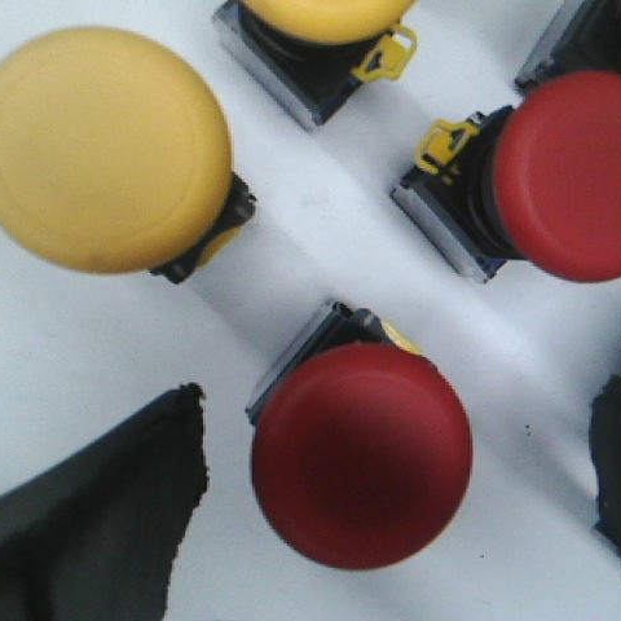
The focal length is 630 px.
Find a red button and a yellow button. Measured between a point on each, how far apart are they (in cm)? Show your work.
Red button: at (361, 454), depth ≈ 10.7 cm
Yellow button: at (106, 150), depth ≈ 9.7 cm
Gap across the image ≈ 6.2 cm
Depth gap = 10.7 − 9.7 = 1.0 cm
Distance = √(gap across the image² + depth gap²) = √(6.2² + 1.0²) = 6.3 cm
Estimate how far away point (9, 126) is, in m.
0.094
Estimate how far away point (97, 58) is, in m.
0.096
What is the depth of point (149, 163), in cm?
9.8
